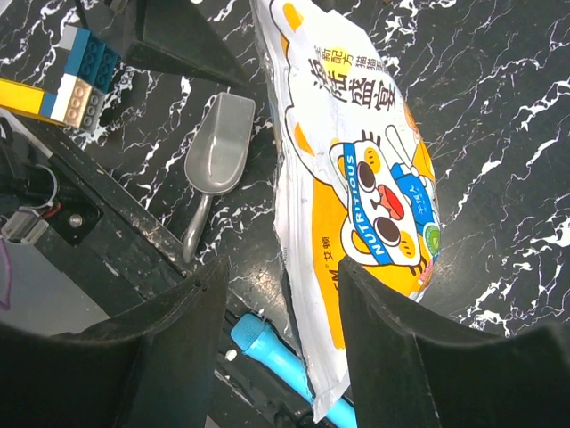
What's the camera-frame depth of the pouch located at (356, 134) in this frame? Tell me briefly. Maybe 28.6 cm.
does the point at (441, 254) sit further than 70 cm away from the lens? no
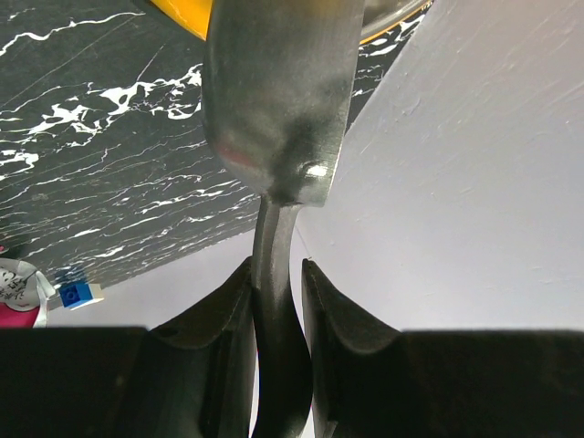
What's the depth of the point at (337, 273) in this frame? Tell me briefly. Maybe 76.3 cm.
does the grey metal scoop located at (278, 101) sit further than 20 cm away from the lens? no
